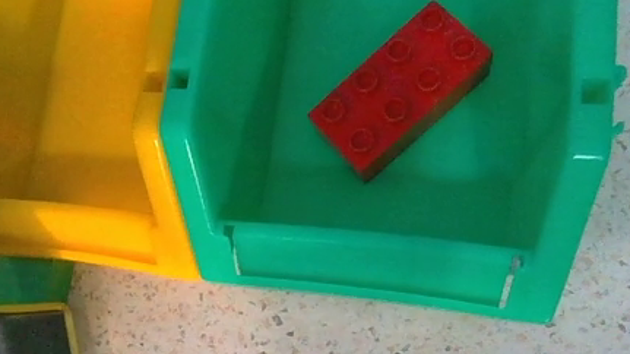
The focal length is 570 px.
Q: What sign is the yellow bin located at column 24, row 69's horizontal offset from centre if rightward counts as positive, negative or positive? Return JSON.
A: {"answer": "negative"}
Q: If I push the yellow bin located at column 24, row 69 from its right side, will it move toward the centre or away from the centre of the photo? Return JSON.
A: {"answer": "away from the centre"}
Q: If the red lego located at column 433, row 62 were pushed to the right in the image, would it end up nearer the photo's centre? Return JSON.
A: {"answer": "no"}
